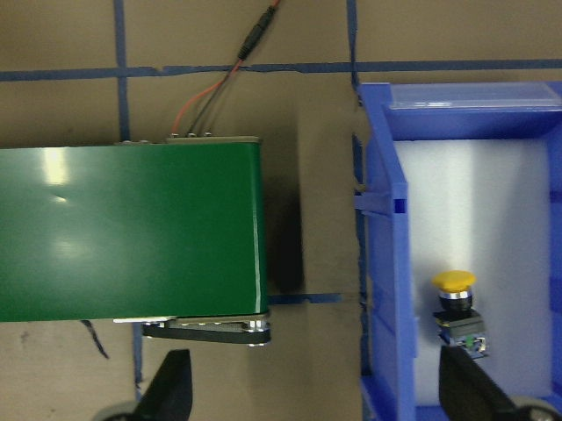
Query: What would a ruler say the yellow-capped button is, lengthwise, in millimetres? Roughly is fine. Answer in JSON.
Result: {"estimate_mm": 39}
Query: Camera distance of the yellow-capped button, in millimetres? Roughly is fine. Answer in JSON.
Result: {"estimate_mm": 383}
